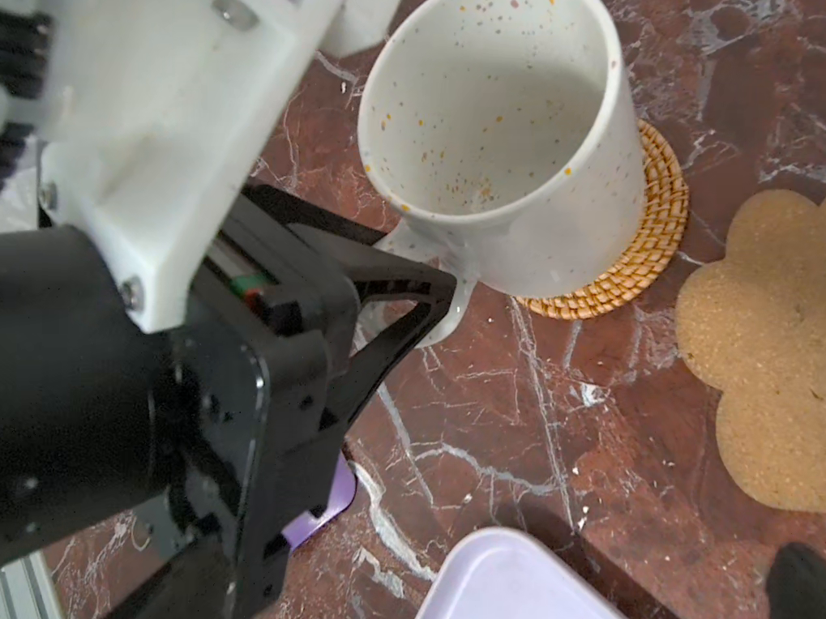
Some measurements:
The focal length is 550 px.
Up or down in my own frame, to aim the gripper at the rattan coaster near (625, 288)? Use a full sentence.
For pointing at the rattan coaster near (625, 288), the required vertical shift in the gripper's frame is down.
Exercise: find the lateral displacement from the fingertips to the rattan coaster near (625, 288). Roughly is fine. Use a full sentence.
The lateral shift required before the jaws line up with the rattan coaster near (625, 288) is 7 centimetres to the right.
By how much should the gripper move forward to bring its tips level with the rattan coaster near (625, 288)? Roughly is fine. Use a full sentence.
Projected onto the approach axis, the distance from the fingertips to the rattan coaster near (625, 288) comes to 16 centimetres.
